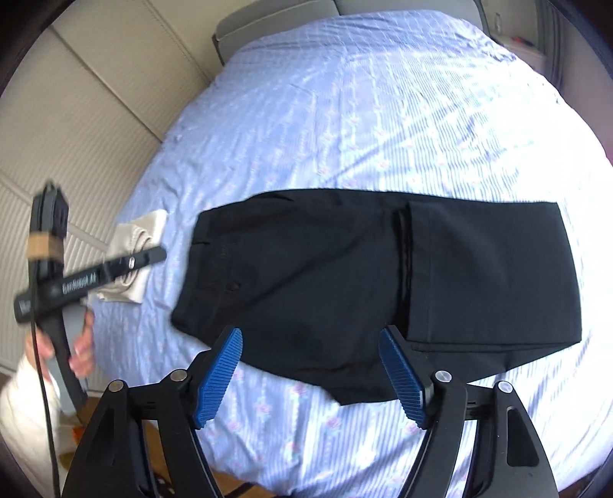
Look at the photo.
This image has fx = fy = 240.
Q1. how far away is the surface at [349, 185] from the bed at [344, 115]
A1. Approximately 0.205 meters.

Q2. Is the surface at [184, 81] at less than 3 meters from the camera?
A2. Yes.

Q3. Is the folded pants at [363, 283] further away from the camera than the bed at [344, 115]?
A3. No.

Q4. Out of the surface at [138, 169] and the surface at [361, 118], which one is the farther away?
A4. The surface at [138, 169].

